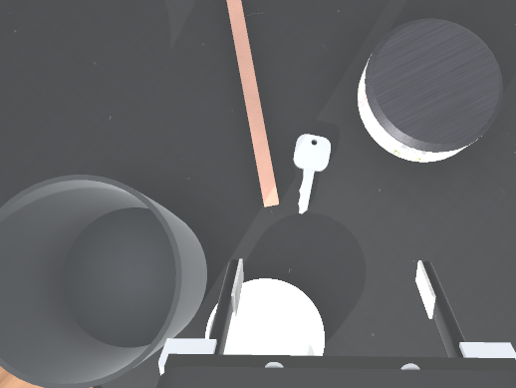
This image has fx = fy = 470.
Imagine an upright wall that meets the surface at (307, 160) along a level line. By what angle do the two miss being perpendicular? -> 0 deg
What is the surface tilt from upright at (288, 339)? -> 90 deg
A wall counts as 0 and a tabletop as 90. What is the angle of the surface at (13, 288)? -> 1 deg
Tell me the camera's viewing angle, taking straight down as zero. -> 9 deg
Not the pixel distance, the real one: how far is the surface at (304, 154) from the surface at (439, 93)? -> 9 cm
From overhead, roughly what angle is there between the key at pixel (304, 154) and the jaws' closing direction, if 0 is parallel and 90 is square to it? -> 80 deg
